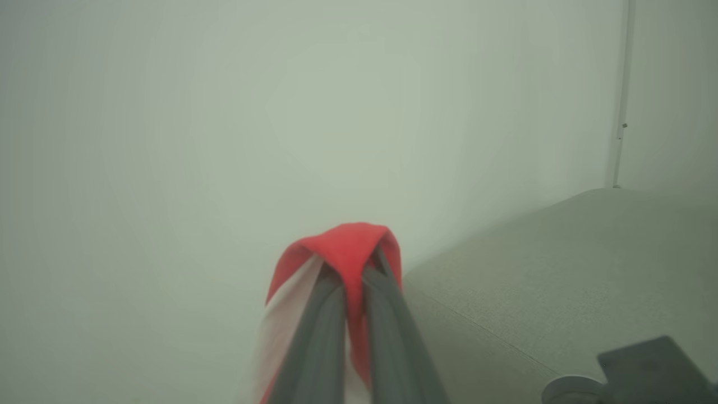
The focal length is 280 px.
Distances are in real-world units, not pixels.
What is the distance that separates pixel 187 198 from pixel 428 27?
2.314 ft

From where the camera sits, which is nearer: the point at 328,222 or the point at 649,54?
the point at 328,222

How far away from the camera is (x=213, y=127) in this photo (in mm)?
522

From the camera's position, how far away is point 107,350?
0.507 meters

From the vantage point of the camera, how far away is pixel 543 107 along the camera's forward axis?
0.953 meters

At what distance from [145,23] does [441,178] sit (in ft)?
2.544

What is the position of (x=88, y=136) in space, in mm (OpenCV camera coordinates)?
(-453, -126, 428)

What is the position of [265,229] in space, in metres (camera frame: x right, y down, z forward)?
(-0.219, 0.039, 0.619)

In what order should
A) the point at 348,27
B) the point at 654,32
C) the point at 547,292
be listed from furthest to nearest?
the point at 654,32 → the point at 348,27 → the point at 547,292

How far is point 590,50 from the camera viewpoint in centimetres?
107.6

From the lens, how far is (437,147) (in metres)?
0.821

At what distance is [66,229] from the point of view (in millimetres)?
438

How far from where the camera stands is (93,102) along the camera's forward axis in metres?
0.422

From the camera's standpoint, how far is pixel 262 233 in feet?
2.029

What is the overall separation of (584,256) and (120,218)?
91.9cm

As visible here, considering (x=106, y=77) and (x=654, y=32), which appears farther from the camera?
(x=654, y=32)

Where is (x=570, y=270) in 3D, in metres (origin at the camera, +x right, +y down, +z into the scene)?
(0.443, 0.123, 0.574)

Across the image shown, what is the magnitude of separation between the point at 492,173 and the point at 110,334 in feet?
3.710

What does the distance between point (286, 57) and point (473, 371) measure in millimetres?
697

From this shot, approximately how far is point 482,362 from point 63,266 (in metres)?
0.743

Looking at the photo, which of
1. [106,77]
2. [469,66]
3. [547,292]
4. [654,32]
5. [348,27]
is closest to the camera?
[106,77]

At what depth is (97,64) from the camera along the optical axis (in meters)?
0.414
